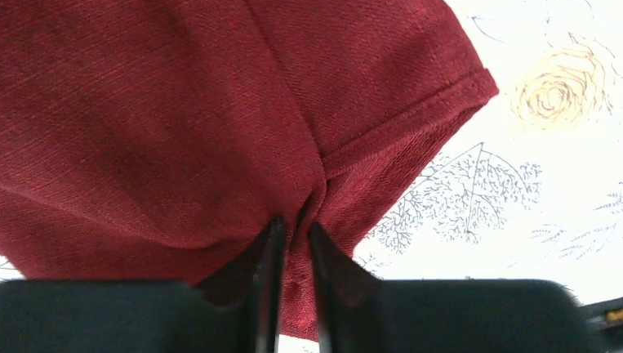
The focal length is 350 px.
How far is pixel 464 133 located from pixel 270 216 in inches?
3.22

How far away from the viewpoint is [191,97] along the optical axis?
11.9cm

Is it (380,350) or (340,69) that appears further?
(340,69)

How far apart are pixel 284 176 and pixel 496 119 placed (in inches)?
3.28

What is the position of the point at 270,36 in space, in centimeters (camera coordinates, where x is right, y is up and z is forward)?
(-1.4, 4.7, 11.7)

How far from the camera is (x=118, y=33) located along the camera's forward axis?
0.109 meters

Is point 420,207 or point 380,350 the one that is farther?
point 420,207

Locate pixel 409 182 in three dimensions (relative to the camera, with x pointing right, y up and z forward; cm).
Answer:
(3.8, -0.2, 13.9)

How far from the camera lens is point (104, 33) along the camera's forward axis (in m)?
0.108

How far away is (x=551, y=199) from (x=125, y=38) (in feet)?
0.568

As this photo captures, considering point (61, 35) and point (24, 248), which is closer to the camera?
point (61, 35)

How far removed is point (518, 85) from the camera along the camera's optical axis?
5.12 inches

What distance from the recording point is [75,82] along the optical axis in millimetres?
113

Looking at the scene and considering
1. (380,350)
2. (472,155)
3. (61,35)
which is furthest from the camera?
(472,155)

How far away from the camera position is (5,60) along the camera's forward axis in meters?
0.110

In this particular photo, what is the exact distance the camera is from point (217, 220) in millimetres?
137

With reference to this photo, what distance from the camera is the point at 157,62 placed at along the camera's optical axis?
11.3 centimetres

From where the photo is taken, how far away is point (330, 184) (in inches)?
5.34

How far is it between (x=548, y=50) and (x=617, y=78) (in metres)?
0.029

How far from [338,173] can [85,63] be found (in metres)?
0.093

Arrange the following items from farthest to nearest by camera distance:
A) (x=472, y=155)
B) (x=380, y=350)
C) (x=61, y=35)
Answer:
(x=472, y=155), (x=61, y=35), (x=380, y=350)

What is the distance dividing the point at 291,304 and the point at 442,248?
0.073 meters

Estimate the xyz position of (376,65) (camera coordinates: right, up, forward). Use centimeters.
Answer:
(2.2, 3.7, 12.0)
